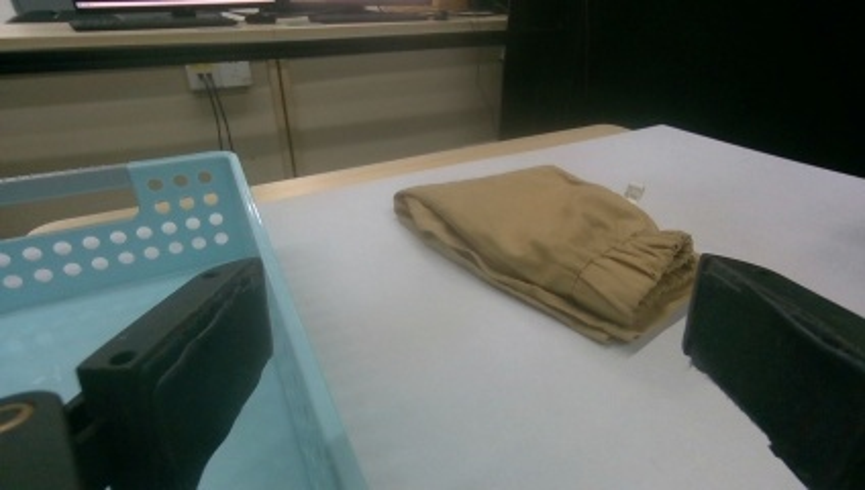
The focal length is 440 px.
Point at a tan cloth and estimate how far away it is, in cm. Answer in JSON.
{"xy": [541, 229], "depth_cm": 31.6}
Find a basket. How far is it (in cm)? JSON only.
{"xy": [84, 276], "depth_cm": 29.1}
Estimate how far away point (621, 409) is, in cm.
22.4
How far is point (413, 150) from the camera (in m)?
1.779
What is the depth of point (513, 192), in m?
0.396
